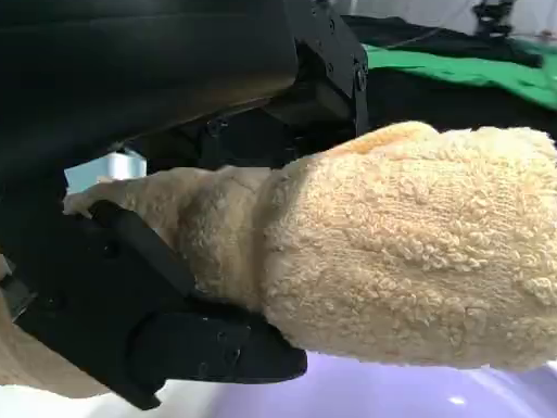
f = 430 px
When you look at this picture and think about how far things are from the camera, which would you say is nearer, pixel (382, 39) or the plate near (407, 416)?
That's the plate near (407, 416).
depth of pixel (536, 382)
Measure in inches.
9.2 in.
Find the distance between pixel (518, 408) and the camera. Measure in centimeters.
The camera is 22.9 cm from pixel (518, 408).
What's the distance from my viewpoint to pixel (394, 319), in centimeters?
Roughly 8.4 cm from the viewpoint.
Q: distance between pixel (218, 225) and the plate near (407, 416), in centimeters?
Straight line: 18.7 cm.
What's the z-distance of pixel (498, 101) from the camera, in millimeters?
It's about 668 mm away.
